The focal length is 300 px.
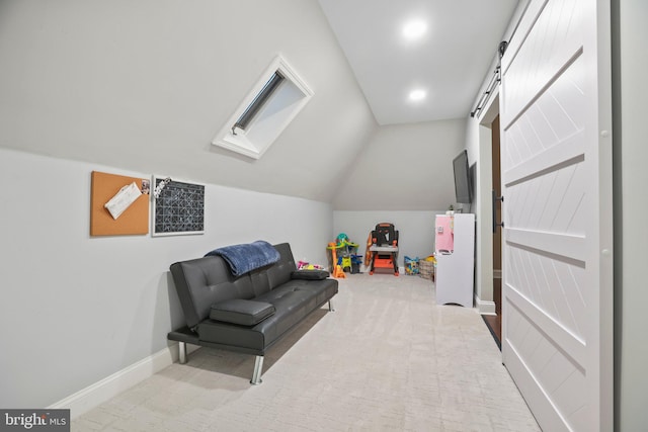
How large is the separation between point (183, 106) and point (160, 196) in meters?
0.73

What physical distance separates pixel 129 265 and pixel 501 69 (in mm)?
3284

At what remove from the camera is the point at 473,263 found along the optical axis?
4164 mm

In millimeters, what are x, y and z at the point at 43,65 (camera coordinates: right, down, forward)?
(-1325, -712, 1402)

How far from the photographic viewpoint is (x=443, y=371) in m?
2.32

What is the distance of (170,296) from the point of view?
2.43 meters

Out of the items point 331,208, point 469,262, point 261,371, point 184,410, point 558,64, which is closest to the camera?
point 558,64

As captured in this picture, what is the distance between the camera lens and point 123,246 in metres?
2.05

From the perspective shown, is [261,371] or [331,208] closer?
[261,371]

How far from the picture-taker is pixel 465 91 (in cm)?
400

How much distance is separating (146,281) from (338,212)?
513 centimetres

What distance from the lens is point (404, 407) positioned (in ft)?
6.13

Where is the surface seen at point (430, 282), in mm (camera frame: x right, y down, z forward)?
(2008, 1256, 5590)

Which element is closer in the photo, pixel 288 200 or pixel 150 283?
pixel 150 283

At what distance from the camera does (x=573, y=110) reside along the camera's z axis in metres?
1.35

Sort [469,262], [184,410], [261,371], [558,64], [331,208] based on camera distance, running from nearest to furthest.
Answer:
1. [558,64]
2. [184,410]
3. [261,371]
4. [469,262]
5. [331,208]

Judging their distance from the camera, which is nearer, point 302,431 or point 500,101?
point 302,431

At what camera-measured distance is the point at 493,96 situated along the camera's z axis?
10.2ft

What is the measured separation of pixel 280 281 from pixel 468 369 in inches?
83.5

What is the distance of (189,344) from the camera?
256cm

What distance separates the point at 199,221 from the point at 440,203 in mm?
5030

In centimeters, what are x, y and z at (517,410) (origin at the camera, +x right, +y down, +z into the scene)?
(120, 120, 184)

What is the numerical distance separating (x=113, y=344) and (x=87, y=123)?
142 cm
